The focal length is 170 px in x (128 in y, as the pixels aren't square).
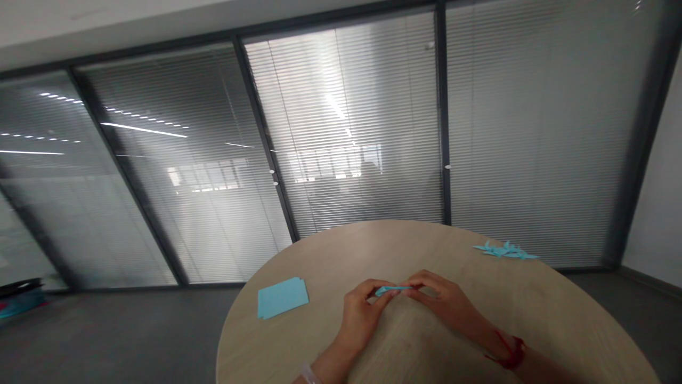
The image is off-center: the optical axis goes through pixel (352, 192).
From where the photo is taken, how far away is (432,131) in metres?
1.056

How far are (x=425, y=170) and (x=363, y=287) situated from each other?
1049 millimetres

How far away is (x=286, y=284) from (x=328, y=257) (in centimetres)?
16.6

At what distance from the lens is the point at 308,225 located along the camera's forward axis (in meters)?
1.334

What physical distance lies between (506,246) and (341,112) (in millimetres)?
3537

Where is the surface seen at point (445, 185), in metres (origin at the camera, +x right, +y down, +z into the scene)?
(0.598, -0.062, 1.099)

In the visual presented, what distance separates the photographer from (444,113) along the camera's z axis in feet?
3.293

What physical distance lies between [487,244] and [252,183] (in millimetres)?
4567

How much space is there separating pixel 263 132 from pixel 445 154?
3.807 ft

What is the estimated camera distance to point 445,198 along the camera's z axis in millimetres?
1140

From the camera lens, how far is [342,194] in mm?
2014

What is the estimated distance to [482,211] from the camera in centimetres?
109.1

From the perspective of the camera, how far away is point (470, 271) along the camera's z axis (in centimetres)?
47.0

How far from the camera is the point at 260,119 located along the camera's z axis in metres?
1.057

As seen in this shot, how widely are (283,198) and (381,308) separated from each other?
1076 millimetres

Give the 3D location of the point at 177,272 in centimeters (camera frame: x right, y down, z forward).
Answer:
(-164.6, 99.7, 159.4)

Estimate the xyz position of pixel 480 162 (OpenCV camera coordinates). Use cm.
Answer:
(79.9, -24.8, 106.5)

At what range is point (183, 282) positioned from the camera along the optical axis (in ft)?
5.494
